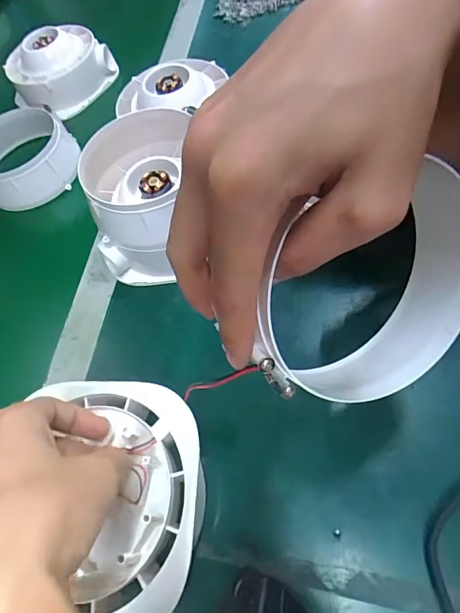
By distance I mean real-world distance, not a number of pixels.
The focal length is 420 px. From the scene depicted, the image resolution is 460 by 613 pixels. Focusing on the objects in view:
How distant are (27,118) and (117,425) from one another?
1.409ft

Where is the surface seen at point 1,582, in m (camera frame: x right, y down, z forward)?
(-0.070, 0.084, 0.129)

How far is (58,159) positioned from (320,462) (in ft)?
1.39

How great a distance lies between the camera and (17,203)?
0.48m

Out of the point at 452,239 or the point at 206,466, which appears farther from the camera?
the point at 206,466

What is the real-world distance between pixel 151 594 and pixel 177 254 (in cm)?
18.6

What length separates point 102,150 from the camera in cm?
40.3

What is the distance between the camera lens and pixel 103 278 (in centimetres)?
41.1

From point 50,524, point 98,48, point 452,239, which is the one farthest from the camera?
point 98,48

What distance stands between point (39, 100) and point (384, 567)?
630mm

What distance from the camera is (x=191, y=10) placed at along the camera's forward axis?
0.60 meters

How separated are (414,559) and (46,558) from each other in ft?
0.76

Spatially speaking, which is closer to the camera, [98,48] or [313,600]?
[313,600]

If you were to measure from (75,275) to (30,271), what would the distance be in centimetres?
8.9

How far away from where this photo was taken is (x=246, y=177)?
4.95 inches

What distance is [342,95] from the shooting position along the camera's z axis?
0.403 feet

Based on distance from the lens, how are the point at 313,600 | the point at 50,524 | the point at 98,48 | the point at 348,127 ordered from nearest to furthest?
the point at 348,127 → the point at 50,524 → the point at 313,600 → the point at 98,48

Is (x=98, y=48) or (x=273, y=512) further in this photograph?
(x=98, y=48)

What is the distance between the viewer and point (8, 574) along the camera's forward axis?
0.430 ft

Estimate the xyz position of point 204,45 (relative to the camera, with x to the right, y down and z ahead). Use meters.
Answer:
(-0.036, -0.357, 0.549)

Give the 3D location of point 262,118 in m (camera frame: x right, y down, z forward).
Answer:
(0.010, -0.059, 0.127)

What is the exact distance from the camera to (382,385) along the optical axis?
0.681 feet

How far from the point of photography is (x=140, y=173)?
37.7 centimetres
